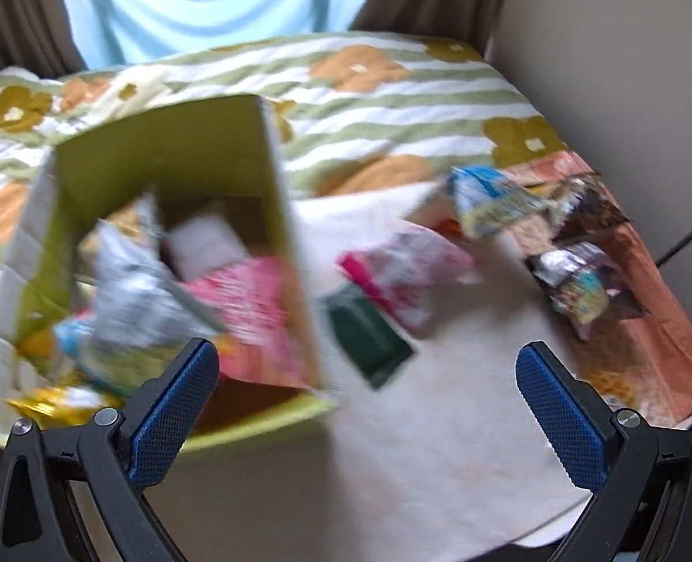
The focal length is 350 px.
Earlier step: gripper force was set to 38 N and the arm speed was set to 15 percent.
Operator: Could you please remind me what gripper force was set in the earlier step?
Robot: The gripper force was set to 38 N.
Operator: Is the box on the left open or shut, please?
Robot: The box is open.
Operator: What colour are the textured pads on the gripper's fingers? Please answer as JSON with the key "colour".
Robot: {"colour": "blue"}
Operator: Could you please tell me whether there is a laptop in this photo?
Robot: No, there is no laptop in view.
Operator: At what distance from the camera does the pink bag at (404, 270) appear?
Robot: approx. 32.0 cm
